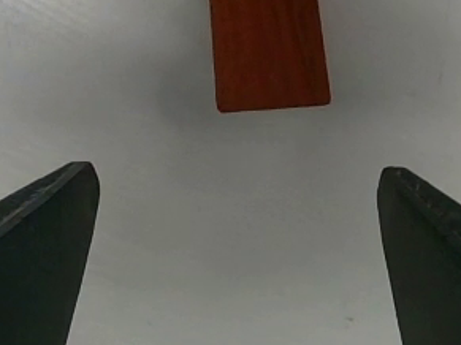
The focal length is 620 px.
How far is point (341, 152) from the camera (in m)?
0.198
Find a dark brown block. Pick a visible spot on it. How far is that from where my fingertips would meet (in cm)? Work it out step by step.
Where the fingertips would meet: pixel (237, 179), depth ≈ 14.9 cm
Dark brown block: pixel (263, 15), depth ≈ 16.5 cm
Forward = object depth − fingertip depth = 16.5 − 14.9 = 1.6 cm
Right of the fingertips ≈ 0.6 cm
Down from the fingertips ≈ -4.2 cm
Straight-line distance = √(forward² + right² + down²) = √(1.6² + 0.6² + (-4.2)²) = 4.5 cm
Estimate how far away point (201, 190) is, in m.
0.200
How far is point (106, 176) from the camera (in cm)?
19.4
